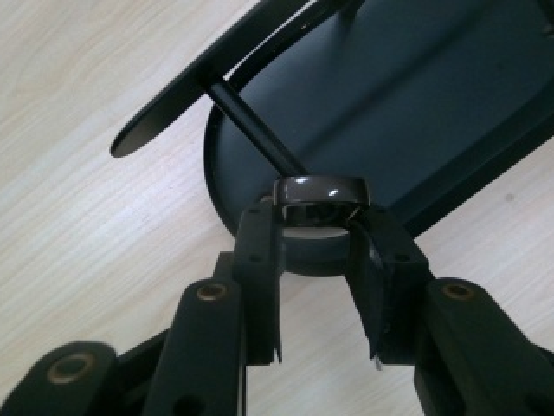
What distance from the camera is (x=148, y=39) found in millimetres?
247

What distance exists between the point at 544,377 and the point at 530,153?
24.0 centimetres

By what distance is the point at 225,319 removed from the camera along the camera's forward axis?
6.3cm

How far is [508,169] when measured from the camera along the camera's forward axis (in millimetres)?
246

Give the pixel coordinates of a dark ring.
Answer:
[322, 189]

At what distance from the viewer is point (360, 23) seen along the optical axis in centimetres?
24.6

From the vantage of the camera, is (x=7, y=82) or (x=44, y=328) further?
(x=44, y=328)

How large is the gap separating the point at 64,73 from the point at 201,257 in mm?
153

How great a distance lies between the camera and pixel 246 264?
0.08 metres

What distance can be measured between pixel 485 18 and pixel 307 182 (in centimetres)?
23.4

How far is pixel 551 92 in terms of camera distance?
255 mm

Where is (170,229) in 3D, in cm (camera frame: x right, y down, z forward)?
(-7.5, 1.5, 26.5)

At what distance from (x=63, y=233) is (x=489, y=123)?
308mm

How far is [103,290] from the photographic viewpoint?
27.1 centimetres

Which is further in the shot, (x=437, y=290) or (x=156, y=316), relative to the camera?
(x=156, y=316)

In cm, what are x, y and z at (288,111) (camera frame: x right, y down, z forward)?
(0.8, -6.5, 25.4)

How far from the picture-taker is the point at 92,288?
0.890ft

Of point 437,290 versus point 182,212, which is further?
point 182,212
